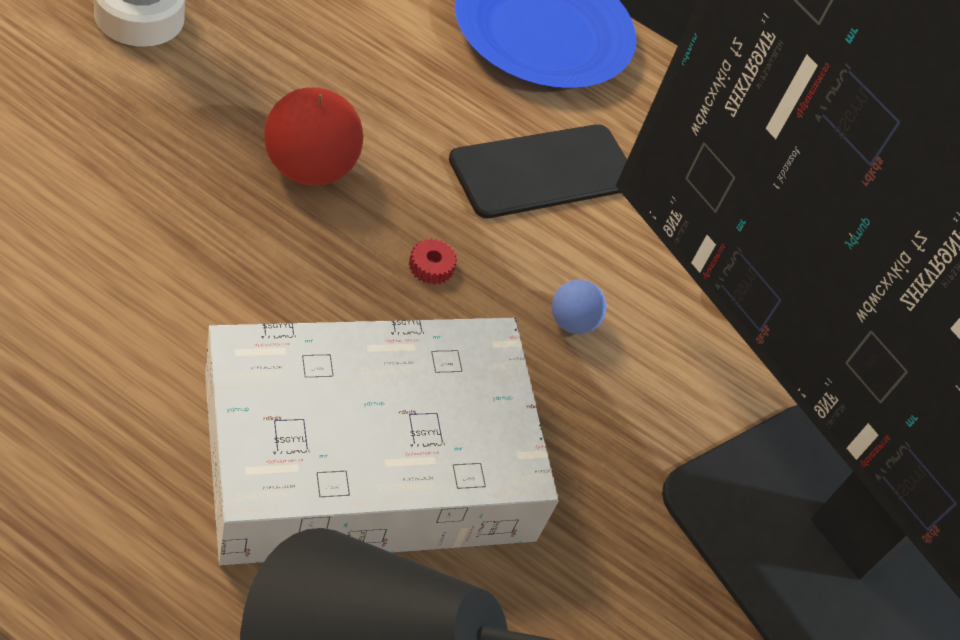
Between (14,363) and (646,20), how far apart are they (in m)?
1.046

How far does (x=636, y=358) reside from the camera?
3.361 ft

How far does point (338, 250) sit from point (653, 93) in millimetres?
367

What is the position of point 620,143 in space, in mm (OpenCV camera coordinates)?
(126, -158, 1163)

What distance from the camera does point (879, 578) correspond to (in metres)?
0.941

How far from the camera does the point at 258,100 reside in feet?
3.608

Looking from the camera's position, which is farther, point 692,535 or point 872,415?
point 692,535

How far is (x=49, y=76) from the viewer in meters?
1.066

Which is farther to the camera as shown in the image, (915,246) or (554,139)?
(554,139)

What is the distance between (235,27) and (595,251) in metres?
0.377

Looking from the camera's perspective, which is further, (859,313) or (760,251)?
(760,251)

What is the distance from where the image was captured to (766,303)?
900 millimetres

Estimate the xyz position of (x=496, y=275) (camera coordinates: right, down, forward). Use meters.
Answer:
(0.013, -0.036, 1.044)

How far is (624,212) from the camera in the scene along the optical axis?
111.4 centimetres

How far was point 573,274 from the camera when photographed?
1.061 metres

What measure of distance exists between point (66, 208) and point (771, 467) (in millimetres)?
571

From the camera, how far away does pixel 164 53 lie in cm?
110.8
